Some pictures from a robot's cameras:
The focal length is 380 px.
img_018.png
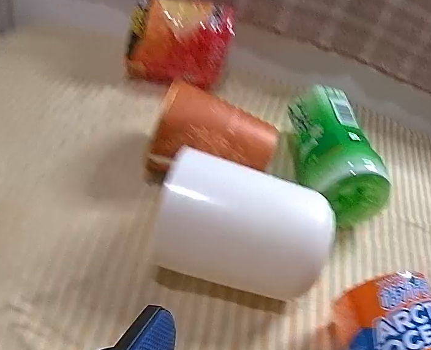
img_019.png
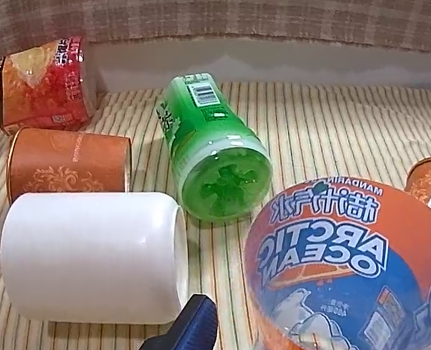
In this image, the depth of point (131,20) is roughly 35.0 cm.
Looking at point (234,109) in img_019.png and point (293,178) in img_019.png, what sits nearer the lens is point (293,178) in img_019.png.
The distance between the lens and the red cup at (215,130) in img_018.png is 25.9 cm.
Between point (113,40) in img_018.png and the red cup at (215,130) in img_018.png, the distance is 23.7 cm.
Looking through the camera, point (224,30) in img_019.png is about 36.5 cm away.
